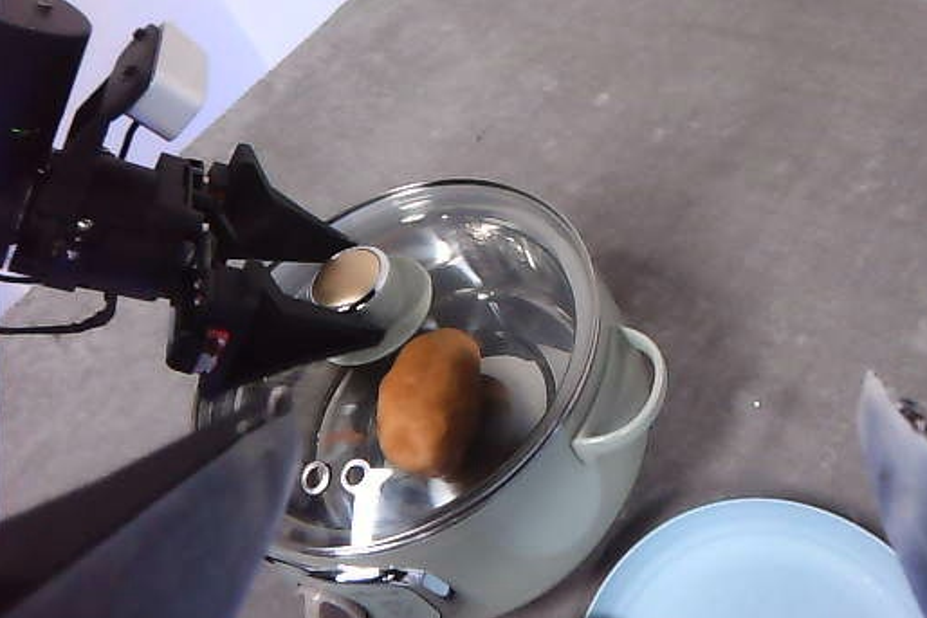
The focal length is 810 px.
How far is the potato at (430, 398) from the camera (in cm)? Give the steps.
Physical size ≈ 8.9 cm
Endpoints: (412, 472), (448, 329)
Size in the image = sqrt((448 - 412)^2 + (472 - 329)^2) = 147 px
Distance = focal length * physical size / size in the image = 810 * 8.9 / 147 = 49.0 cm
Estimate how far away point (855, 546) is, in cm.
43.8
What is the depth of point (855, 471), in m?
0.482
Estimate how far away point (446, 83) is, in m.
0.845
